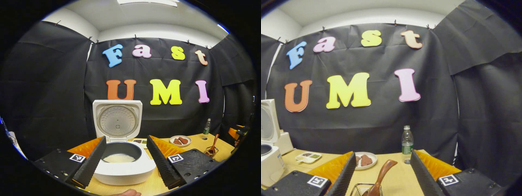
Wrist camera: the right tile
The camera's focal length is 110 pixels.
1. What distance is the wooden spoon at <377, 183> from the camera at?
Approx. 0.197 m
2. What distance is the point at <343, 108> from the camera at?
Approx. 0.743 m
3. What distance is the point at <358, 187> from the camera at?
Approx. 0.204 m
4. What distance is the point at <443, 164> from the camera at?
Approx. 0.092 m
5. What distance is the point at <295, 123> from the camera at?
Approx. 0.616 m
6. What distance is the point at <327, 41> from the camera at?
Approx. 0.795 m
